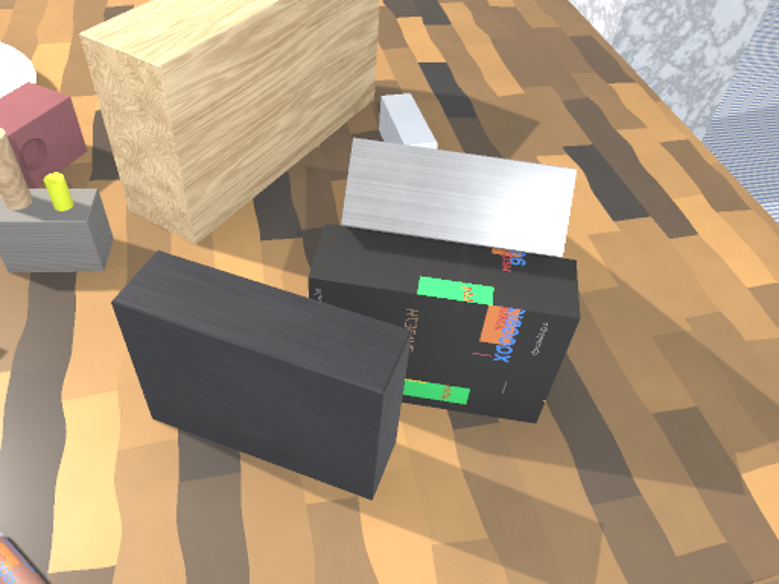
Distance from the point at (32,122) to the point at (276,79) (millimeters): 175
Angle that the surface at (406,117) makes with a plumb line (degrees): 90
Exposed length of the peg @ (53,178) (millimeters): 21
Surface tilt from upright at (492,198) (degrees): 42
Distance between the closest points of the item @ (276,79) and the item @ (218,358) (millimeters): 107
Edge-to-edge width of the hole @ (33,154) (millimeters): 24
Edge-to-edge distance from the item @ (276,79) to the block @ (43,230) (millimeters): 27
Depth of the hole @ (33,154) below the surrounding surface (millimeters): 9
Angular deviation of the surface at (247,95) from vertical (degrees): 0
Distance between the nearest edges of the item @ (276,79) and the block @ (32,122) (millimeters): 75
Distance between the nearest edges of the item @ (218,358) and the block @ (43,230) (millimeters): 104
